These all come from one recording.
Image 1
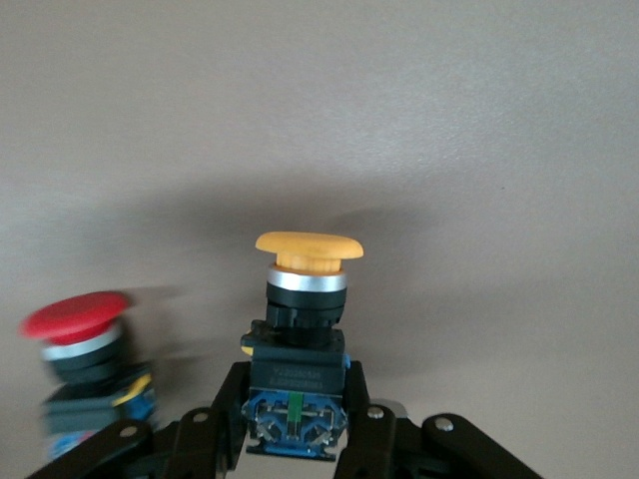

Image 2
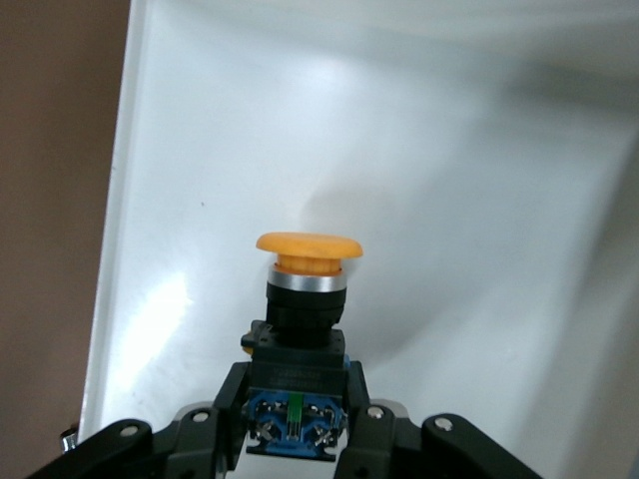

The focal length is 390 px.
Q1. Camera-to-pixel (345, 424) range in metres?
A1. ~0.138 m.

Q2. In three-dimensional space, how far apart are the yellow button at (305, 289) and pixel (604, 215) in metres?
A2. ~0.148 m.

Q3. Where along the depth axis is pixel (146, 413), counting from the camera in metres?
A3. ~0.203 m.

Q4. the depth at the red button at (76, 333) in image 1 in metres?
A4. ~0.162 m.

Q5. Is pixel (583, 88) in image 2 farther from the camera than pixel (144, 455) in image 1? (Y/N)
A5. Y.

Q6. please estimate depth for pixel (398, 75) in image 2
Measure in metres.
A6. ~0.167 m.

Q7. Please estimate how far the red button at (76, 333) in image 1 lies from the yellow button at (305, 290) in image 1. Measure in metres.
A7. ~0.105 m.

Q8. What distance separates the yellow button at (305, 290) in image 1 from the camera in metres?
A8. ~0.135 m.

